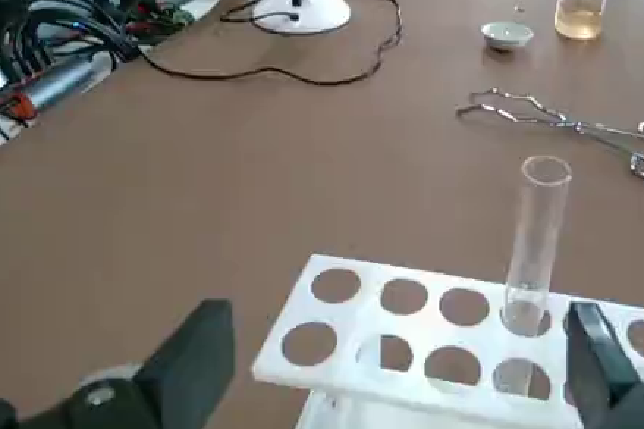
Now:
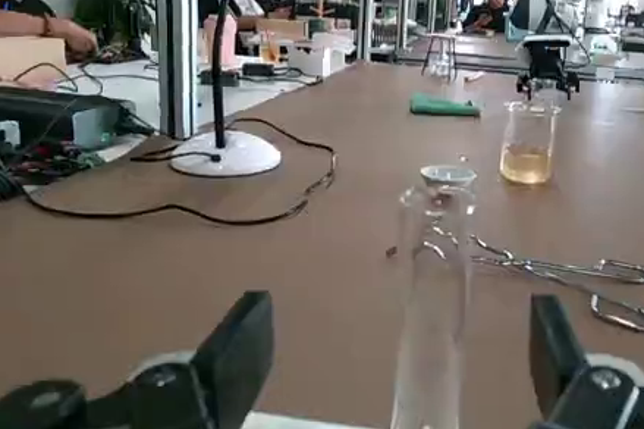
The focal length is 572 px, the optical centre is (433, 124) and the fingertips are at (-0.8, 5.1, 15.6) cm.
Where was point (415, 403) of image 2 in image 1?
[526, 268]
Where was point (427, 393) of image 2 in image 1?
[534, 263]
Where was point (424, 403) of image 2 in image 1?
[532, 269]
